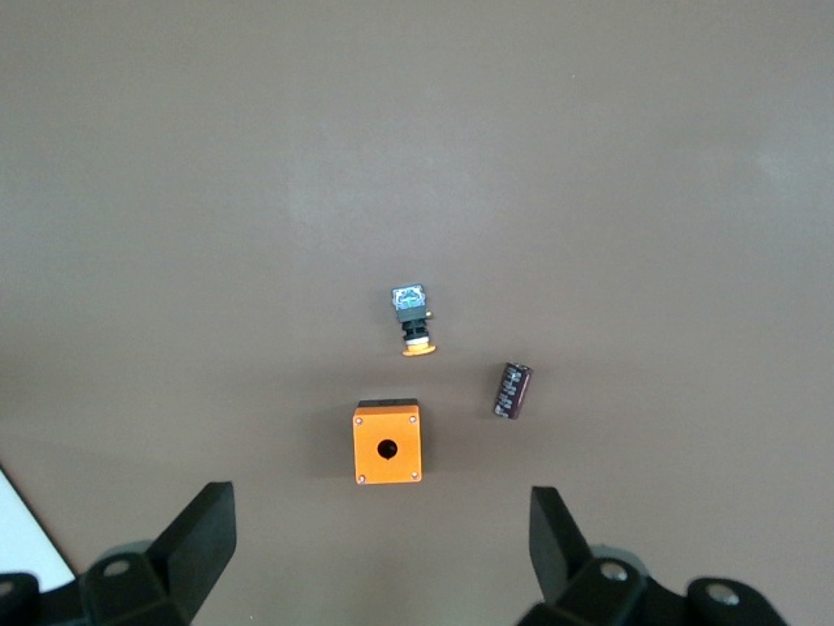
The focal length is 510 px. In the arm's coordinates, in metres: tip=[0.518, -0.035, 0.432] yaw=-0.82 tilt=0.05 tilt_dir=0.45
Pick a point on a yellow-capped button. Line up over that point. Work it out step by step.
Yellow-capped button: at (415, 322)
Where the gripper would land: (403, 339)
Error right in the image ~ 0.015 m
Error up in the image ~ 0.022 m
Image right, in the arm's axes = (cos(yaw), sin(yaw)) = (cos(-0.82), sin(-0.82)) = (0.682, -0.731)
Image up, in the arm's axes = (-sin(yaw), cos(yaw)) = (0.731, 0.682)
Move = error right * image right + error up * image up = 0.015 * (0.682, -0.731) + 0.022 * (0.731, 0.682) = (0.026, 0.004) m
New position = tip + move = (0.518, -0.035) + (0.026, 0.004) = (0.544, -0.031) m
Length of the move = sqrt(0.026**2 + 0.004**2) = 0.026 m
Already lined up (within 0.02 m)? 0.026 >= 0.02, so no
